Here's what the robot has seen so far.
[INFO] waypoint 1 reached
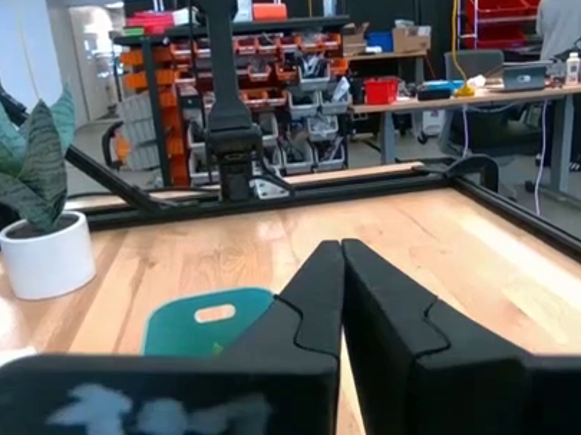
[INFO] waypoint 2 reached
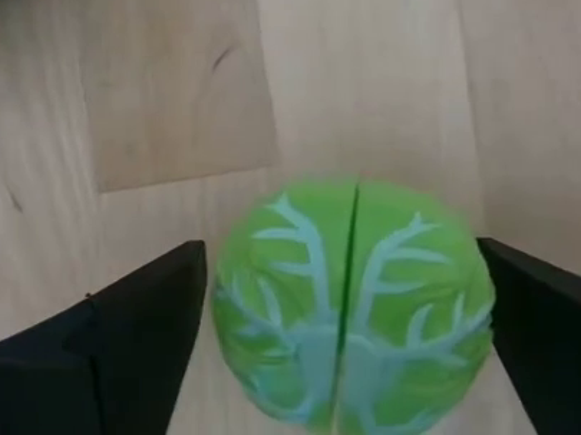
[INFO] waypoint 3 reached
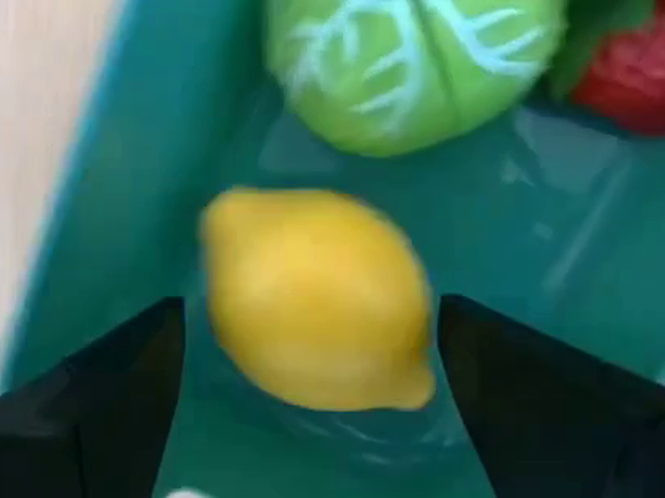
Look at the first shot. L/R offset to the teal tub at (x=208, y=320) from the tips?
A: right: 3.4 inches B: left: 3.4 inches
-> B
